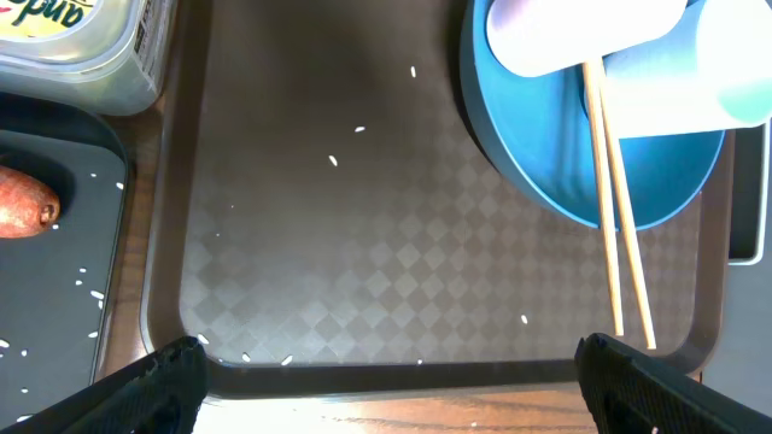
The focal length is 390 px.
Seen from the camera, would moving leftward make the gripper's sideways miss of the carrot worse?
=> no
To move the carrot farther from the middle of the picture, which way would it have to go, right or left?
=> left
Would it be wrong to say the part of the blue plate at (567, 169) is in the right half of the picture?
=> no
